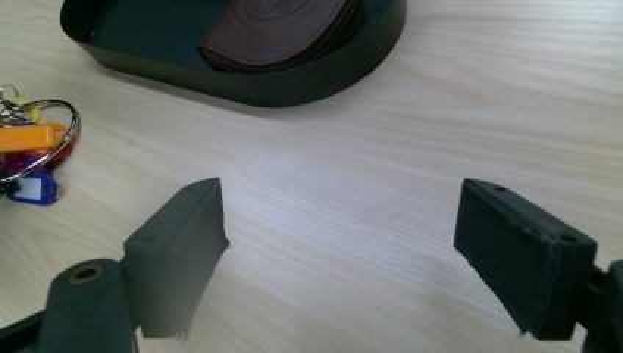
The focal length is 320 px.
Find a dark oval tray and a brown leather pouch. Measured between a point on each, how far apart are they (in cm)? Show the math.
Dark oval tray: pixel (243, 77), depth ≈ 17.8 cm
Brown leather pouch: pixel (281, 24), depth ≈ 18.7 cm
Offset in the image plane ≈ 4.0 cm
Depth offset = 18.7 − 17.8 = 0.9 cm
Straight-line distance = √(offset in the image plane² + depth offset²) = √(4.0² + 0.9²) = 4.1 cm
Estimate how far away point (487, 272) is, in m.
0.09
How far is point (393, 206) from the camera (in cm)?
15.4
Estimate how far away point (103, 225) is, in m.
0.19
